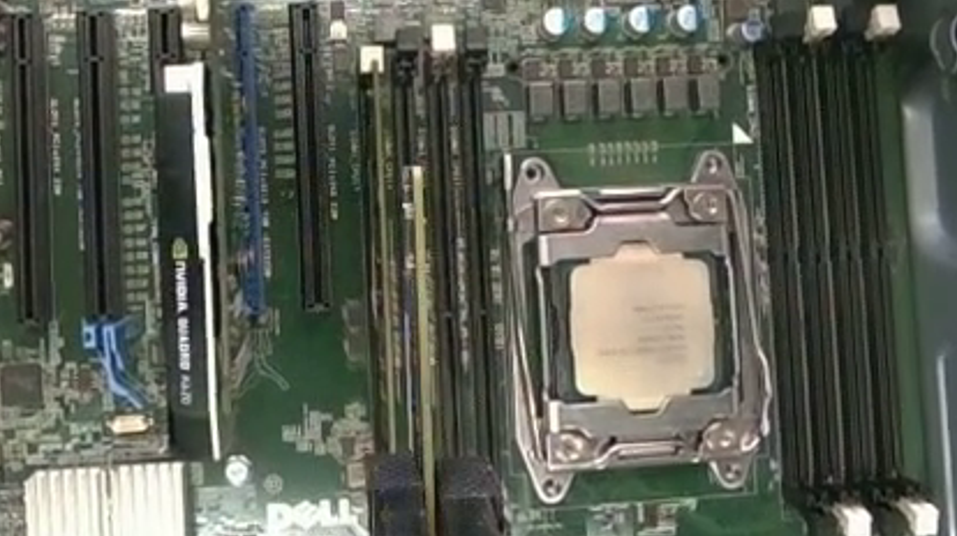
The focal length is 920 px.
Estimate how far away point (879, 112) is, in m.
0.285
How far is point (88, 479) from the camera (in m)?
0.257
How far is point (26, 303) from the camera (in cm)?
26.0
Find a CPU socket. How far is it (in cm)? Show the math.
Position in the image: (634, 347)
Edge pixels: (625, 188), (646, 465)
Apparent size = √((646 - 625)² + (465 - 188)²) = 278 px
Actual size ≈ 8.2 cm
Depth = focal length × actual size / apparent size = 920 × 8.2 / 278 = 27.1 cm
